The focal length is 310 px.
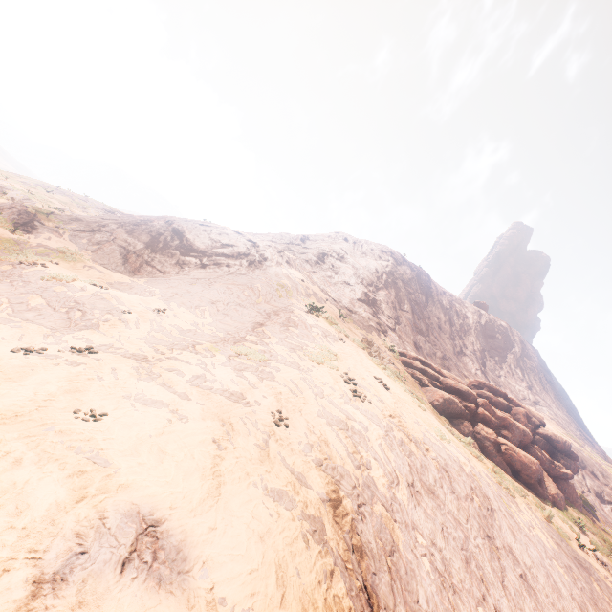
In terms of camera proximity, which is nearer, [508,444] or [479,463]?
[479,463]

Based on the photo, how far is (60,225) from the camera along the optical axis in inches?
805

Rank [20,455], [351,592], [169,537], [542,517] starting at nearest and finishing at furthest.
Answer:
[169,537] → [20,455] → [351,592] → [542,517]

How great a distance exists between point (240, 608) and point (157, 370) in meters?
5.32

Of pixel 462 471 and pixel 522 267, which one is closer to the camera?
pixel 462 471

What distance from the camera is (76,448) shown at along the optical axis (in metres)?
4.27

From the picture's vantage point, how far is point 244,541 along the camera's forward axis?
4.01m

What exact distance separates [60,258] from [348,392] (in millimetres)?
14707

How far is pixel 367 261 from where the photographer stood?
3609 cm

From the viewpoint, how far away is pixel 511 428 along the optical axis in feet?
59.7

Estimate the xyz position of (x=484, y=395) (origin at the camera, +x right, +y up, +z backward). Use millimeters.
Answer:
(14069, -7054, -24141)

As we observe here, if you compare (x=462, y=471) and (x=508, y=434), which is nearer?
(x=462, y=471)

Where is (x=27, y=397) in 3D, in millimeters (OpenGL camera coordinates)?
(-4530, -1484, -4973)

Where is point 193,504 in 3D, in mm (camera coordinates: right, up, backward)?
(-1532, -2705, -4172)

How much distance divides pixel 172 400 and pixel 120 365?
6.61 ft

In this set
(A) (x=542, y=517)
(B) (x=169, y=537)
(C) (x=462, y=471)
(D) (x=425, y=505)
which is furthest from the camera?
(A) (x=542, y=517)

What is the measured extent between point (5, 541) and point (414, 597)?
5952mm

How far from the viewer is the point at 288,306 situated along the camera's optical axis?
16750mm

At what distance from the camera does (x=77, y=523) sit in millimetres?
3352

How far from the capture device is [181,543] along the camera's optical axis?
362cm

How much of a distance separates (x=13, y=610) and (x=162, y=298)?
1231cm

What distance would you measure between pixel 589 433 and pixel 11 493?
78.7m

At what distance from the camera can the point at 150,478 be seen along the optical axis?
4.26 metres
